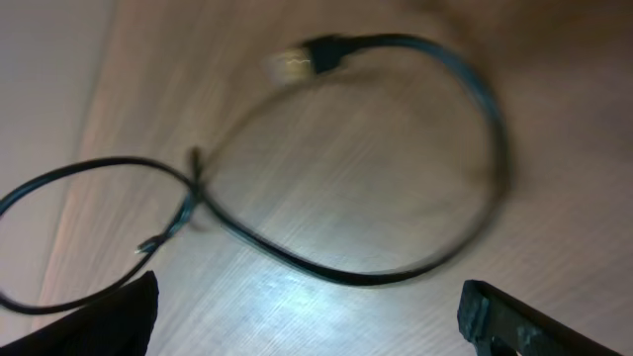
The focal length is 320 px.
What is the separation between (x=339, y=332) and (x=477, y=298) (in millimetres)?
141

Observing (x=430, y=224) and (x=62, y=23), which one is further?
(x=62, y=23)

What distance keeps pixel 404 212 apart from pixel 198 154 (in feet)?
0.560

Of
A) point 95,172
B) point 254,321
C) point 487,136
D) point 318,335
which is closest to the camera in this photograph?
point 487,136

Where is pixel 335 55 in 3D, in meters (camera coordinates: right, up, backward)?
(0.013, 0.071, -0.188)

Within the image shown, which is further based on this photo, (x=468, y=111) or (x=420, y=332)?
(x=420, y=332)

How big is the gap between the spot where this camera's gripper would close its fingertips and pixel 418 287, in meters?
0.106

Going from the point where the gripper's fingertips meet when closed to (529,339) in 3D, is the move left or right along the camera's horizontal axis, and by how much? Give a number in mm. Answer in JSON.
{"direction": "right", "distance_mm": 47}

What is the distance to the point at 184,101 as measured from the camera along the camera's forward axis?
0.860 ft

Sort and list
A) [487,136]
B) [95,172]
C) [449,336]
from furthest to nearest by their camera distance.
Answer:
[95,172] → [449,336] → [487,136]

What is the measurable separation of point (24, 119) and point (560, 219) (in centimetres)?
44.7

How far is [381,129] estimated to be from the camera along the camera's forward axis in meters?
0.179

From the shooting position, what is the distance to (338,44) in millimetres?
186

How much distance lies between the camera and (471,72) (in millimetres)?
153

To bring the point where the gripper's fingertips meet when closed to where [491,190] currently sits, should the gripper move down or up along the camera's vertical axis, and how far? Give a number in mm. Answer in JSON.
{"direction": "up", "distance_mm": 28}

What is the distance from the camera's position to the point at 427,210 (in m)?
0.171

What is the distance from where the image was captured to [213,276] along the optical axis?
0.269 metres

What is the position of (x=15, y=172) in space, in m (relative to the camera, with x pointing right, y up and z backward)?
(-0.334, 0.005, -0.356)

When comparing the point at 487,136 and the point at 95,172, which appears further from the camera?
the point at 95,172

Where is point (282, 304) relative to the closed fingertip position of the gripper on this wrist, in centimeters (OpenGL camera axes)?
(-2.2, -5.7, -13.7)

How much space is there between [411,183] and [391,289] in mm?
64

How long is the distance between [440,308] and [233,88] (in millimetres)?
195

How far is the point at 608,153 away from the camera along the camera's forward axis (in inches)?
5.13

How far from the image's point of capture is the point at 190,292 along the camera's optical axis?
288mm

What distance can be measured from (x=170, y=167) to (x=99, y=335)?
0.230m

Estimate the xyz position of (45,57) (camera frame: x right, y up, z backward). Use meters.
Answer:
(-0.250, 0.111, -0.296)

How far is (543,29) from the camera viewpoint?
13.7 cm
